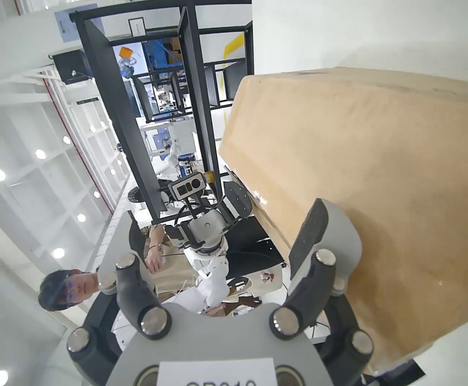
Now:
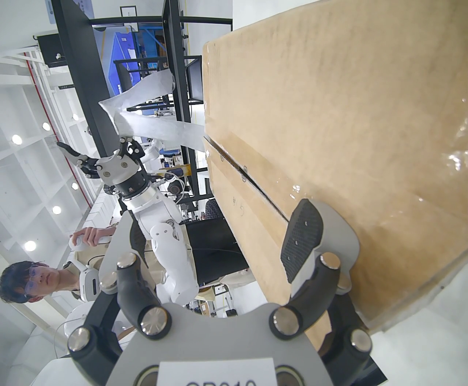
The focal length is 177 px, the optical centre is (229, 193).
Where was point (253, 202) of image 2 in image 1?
hidden
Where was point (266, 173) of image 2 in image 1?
hidden
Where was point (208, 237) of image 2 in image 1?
[233, 241]
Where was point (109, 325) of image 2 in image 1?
on the gripper
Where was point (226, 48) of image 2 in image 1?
[276, 86]
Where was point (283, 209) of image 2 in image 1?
hidden
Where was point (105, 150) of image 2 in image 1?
[135, 165]
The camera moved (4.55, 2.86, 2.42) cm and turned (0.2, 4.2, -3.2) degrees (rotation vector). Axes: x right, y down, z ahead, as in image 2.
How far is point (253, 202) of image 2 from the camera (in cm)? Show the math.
In image 1: hidden, so can't triangulate
Estimated depth ~ 18.4 cm
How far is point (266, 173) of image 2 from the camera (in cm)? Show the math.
In image 1: hidden, so can't triangulate
Estimated depth ~ 14.8 cm
